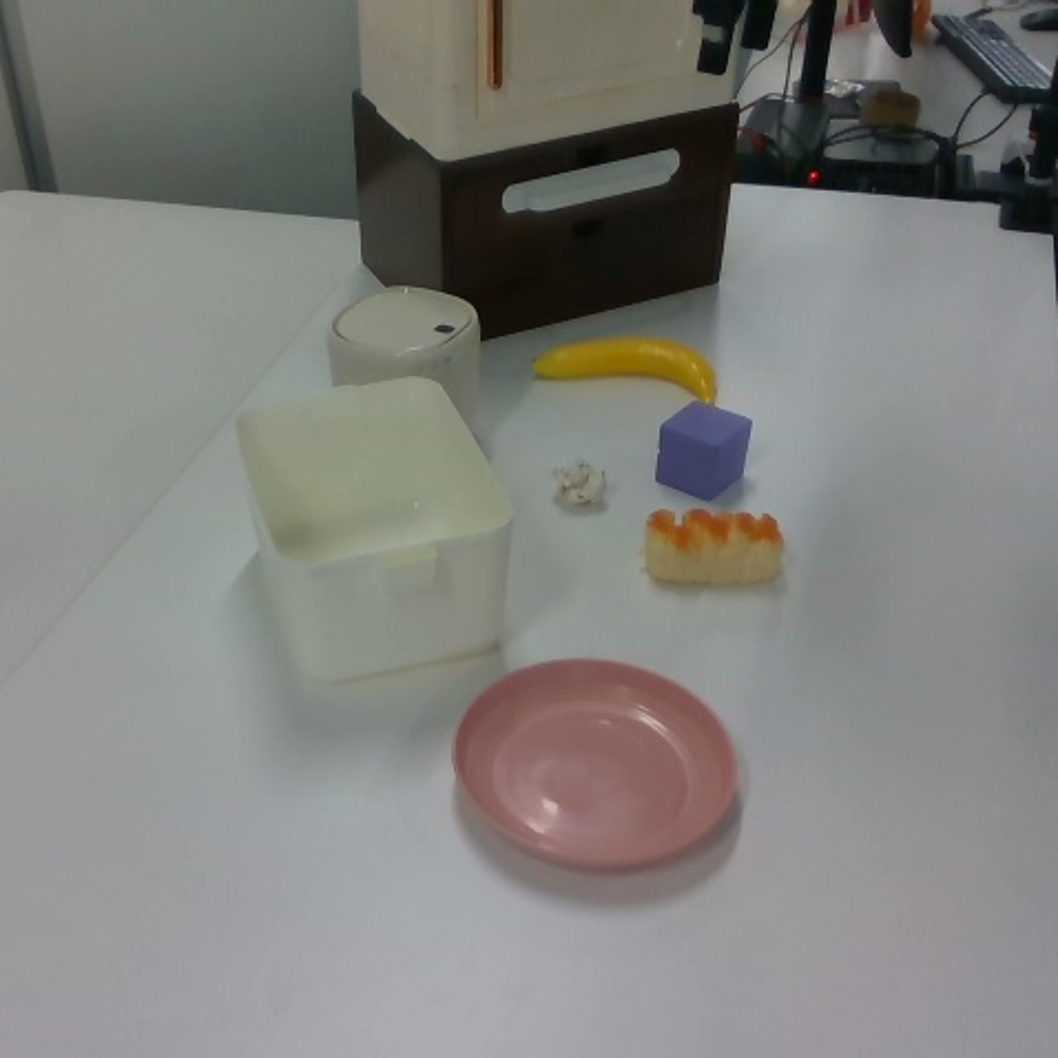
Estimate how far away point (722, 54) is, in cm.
102.4
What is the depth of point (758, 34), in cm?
109.3
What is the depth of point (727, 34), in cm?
101.6
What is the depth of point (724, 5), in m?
0.983
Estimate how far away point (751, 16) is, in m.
1.090
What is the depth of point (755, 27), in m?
1.092
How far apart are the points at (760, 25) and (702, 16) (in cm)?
12.0
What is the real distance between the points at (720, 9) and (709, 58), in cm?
4.6
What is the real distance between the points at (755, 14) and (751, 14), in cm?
0.4
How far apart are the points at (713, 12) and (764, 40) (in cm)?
12.5
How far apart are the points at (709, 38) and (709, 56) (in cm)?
1.3
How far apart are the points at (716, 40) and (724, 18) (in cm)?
2.7
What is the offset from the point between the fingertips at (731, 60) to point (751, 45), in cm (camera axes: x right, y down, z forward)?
2.4, -2.3, 2.9
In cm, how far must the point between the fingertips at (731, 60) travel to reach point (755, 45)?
4.4
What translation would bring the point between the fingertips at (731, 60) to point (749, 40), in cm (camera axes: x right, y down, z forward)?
2.2, -2.6, 2.8
